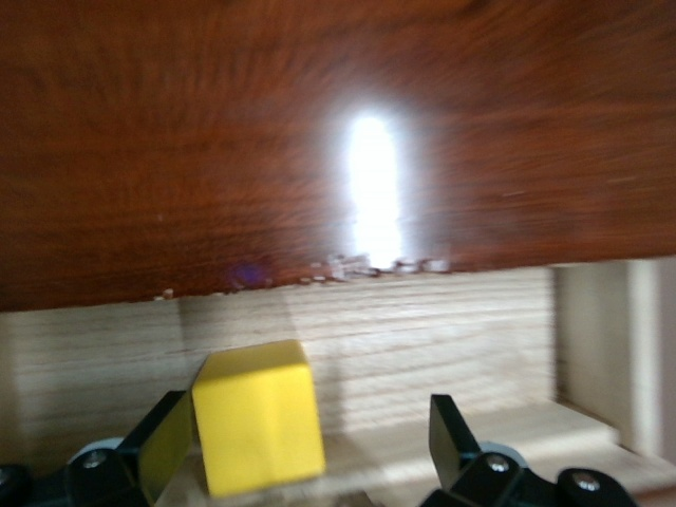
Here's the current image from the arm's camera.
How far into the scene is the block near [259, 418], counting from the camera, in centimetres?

About 17.2 cm

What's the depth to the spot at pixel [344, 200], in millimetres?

About 143 mm

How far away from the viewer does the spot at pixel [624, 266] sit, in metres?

About 0.216 m

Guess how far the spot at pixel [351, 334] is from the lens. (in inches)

About 9.3 in

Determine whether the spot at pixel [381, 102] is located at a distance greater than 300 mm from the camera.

No

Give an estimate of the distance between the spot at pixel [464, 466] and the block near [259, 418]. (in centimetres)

About 9.3 cm

